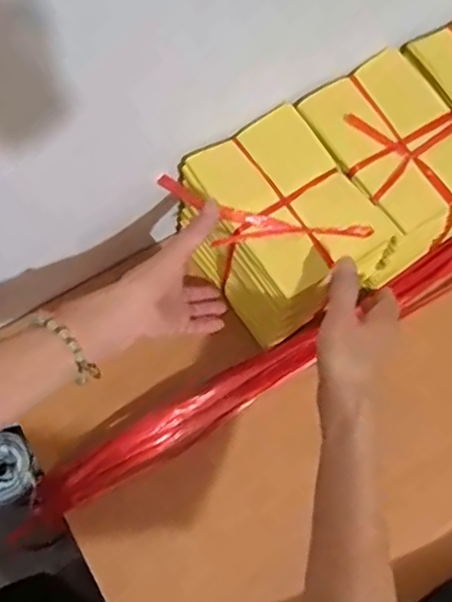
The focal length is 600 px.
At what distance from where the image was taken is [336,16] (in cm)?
54.5

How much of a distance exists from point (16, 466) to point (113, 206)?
522 millimetres

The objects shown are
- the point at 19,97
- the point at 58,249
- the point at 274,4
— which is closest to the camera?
the point at 19,97

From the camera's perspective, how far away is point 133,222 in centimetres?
60.5

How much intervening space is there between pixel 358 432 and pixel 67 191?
12.50 inches

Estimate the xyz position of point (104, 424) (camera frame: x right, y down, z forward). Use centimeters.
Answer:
(-12.3, 12.5, 60.3)

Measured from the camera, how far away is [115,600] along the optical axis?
1.807ft

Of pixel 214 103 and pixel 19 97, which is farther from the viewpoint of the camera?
pixel 214 103

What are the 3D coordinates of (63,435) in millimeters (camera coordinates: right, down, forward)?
(-163, 134, 596)

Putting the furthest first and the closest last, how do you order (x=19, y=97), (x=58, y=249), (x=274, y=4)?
(x=58, y=249) > (x=274, y=4) > (x=19, y=97)

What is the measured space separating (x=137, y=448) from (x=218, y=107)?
32.6 centimetres

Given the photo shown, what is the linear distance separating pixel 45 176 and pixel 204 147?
0.487 feet

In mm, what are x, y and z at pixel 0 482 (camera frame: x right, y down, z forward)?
(-340, 274, 895)

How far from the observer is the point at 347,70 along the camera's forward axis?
583 millimetres

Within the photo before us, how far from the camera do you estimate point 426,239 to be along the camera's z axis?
570 mm

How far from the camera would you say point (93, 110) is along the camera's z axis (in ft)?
1.598

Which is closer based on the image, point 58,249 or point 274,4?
point 274,4

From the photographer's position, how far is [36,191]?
0.506 m

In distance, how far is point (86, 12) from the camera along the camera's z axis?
0.428 metres

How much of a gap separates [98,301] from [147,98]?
176 mm

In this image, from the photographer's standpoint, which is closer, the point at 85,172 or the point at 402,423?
the point at 85,172

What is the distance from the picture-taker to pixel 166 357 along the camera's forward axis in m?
0.618

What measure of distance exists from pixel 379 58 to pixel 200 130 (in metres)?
0.188
